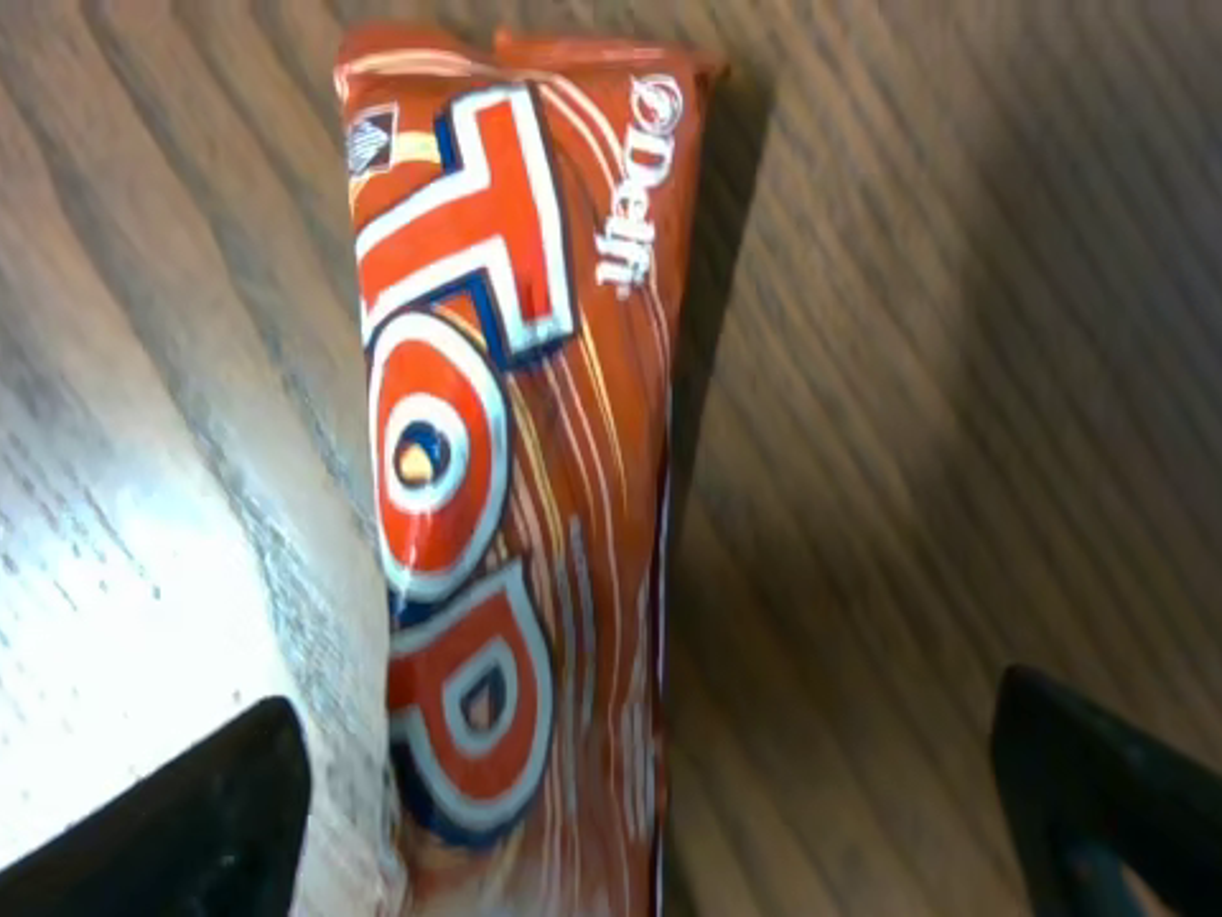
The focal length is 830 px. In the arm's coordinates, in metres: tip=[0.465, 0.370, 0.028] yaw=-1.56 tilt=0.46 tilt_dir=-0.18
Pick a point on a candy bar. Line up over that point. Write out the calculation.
Candy bar: pixel (507, 510)
Spot straight below the gripper: (613, 716)
Gap right in the image ≈ -0.014 m
Gap up in the image ≈ 0.028 m
Image right, in the arm's axes = (cos(yaw), sin(yaw)) = (cos(-1.56), sin(-1.56)) = (0.011, -1.000)
Image up, in the arm's axes = (-sin(yaw), cos(yaw)) = (1.000, 0.011)
Move = gap right × image right + gap up × image up = -0.014 × (0.011, -1.000) + 0.028 × (1.000, 0.011) = (0.028, 0.014) m
Goal = tip + move = (0.465, 0.370) + (0.028, 0.014) = (0.493, 0.384) m
Distance to move = √(0.028² + 0.014²) = 0.031 m
Lined up already (within 0.02 m)? 0.031 ≥ 0.02, so no
